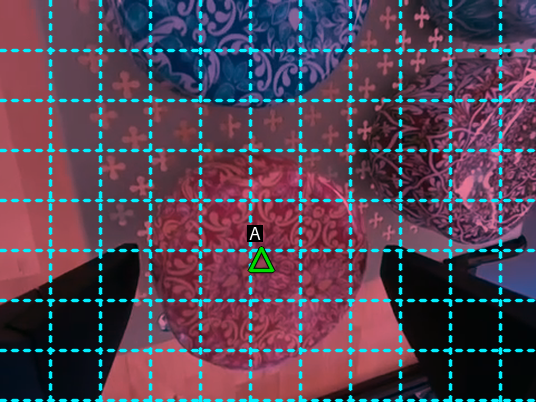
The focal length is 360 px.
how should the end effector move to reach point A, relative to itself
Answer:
I'd say 3 mm to the left, 8 mm up and 14 mm back.
